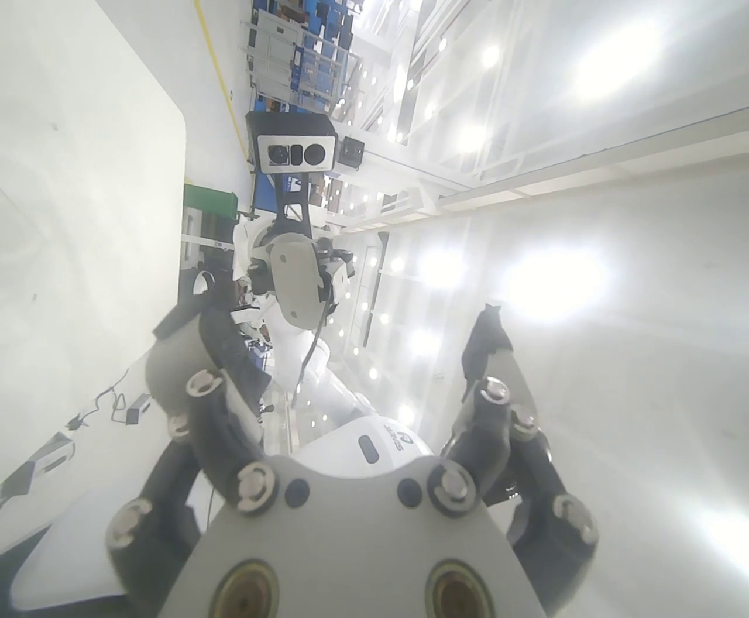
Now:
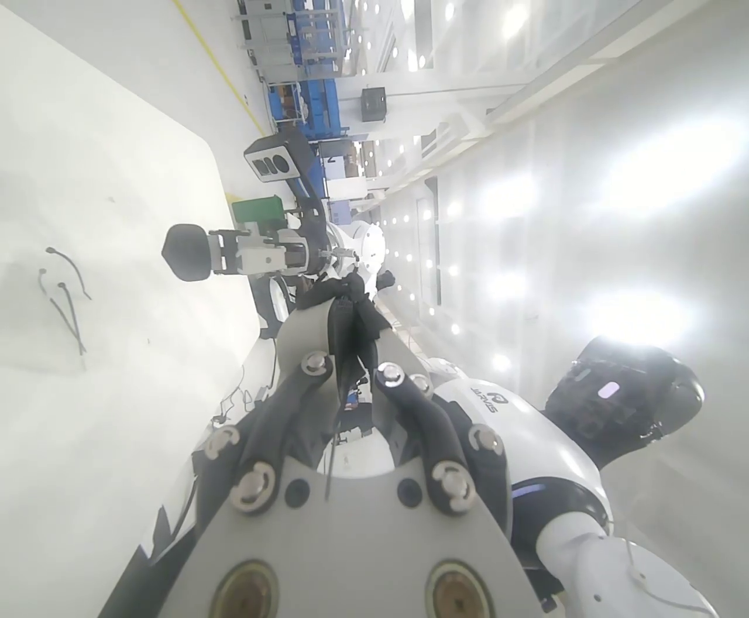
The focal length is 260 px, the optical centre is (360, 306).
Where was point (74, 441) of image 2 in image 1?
out of view
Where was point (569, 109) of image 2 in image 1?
[496, 219]
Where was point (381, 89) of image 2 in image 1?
[361, 143]
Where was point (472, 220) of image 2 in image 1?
[409, 279]
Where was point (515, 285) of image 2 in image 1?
[432, 345]
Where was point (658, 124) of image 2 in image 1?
[548, 252]
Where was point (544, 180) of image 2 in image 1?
[469, 265]
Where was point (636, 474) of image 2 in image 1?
hidden
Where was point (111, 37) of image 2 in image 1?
out of view
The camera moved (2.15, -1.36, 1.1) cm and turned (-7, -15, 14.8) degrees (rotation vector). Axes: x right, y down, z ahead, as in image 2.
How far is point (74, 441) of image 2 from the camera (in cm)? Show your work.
Match in image 1: out of view, so can't triangulate
Depth by eye: about 25.8 cm
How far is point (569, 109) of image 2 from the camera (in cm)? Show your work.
Match in image 1: (496, 219)
Lens distortion: small
Without the rotation = (496, 219) rotated by (7, 15, -14.8) degrees = (570, 109)
Parallax in x = 570 - 569 = 1 px, too small to triangulate
Depth by eye: about 278.2 cm
